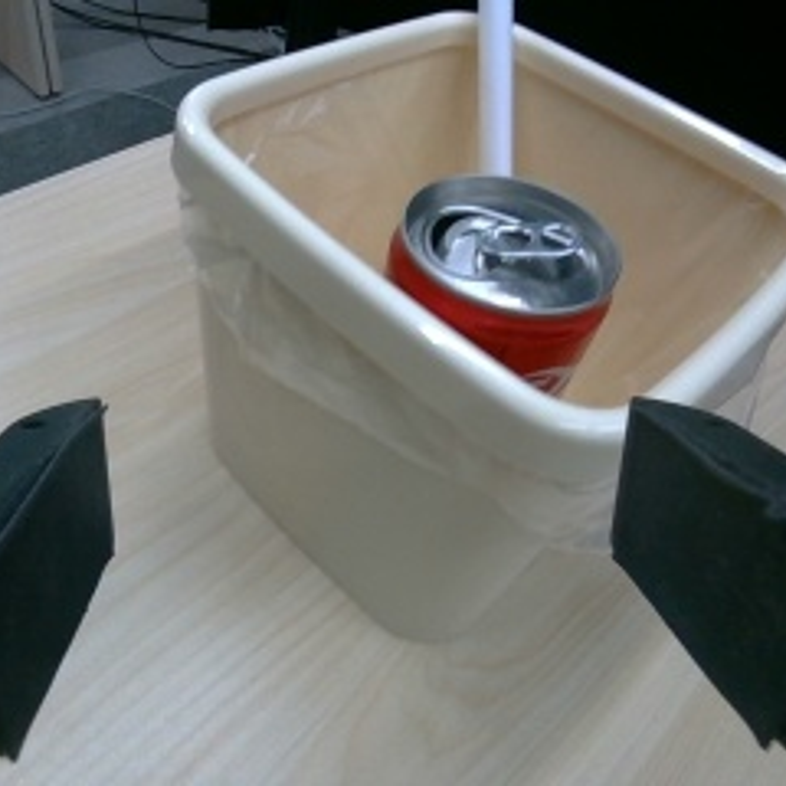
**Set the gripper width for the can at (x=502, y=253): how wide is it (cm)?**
5.6 cm.

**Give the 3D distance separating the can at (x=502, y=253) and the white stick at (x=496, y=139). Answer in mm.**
107 mm.

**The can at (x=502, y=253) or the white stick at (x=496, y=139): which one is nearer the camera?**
The can.

